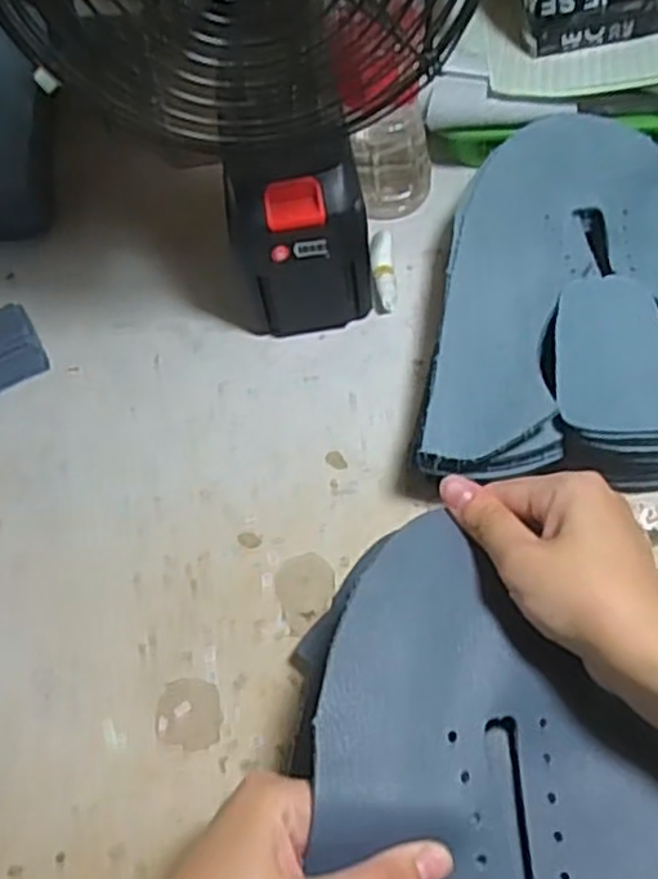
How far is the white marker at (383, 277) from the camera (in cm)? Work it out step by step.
Edges: (379, 231), (387, 314)
Actual span across the line of sight ≈ 5.2 cm
Apparent span = √((387 - 379)² + (314 - 231)²) = 83 px
Focal length ≈ 830 px
Distance from the camera = focal length × actual span / apparent span = 830 × 5.2 / 83 = 52.0 cm
